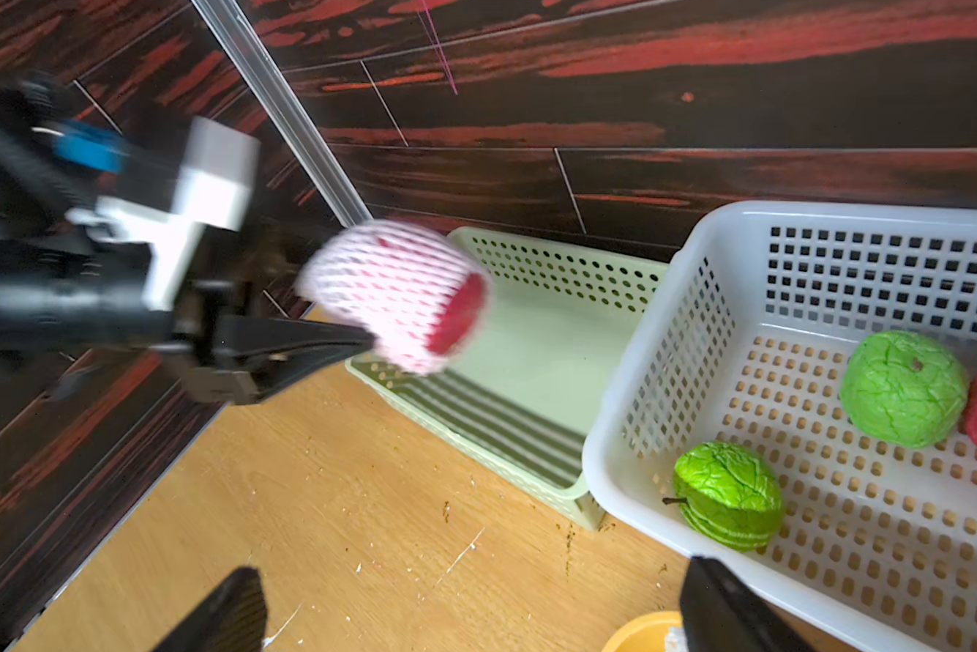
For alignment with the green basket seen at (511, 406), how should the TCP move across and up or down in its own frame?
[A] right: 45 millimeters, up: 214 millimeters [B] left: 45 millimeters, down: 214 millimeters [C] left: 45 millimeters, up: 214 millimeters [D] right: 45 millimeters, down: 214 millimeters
D
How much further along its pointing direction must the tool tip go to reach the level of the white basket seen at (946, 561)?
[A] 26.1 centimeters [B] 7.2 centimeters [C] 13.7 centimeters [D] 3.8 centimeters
C
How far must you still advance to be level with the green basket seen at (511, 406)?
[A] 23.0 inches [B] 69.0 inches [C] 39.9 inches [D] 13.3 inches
D
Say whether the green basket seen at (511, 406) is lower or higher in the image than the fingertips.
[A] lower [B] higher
B
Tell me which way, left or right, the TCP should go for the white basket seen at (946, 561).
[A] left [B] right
B
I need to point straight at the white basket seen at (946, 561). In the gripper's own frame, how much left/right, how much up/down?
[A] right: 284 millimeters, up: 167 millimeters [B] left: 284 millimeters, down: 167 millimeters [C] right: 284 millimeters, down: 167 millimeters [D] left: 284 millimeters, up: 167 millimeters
C
